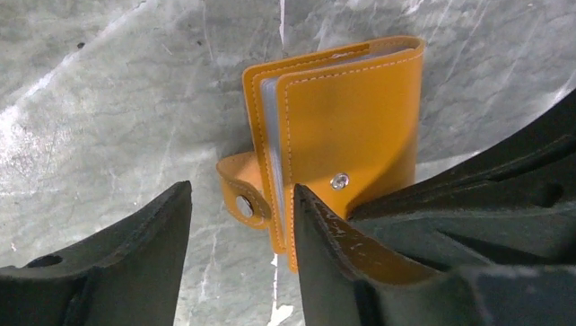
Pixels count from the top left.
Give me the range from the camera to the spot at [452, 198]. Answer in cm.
About 14.9 cm.
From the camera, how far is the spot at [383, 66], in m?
About 0.150 m.
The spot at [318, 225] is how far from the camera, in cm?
About 10.0 cm.
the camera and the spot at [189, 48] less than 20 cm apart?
Yes.
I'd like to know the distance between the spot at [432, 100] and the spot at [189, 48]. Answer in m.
About 0.123 m.
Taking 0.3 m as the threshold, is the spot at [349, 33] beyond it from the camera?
No.
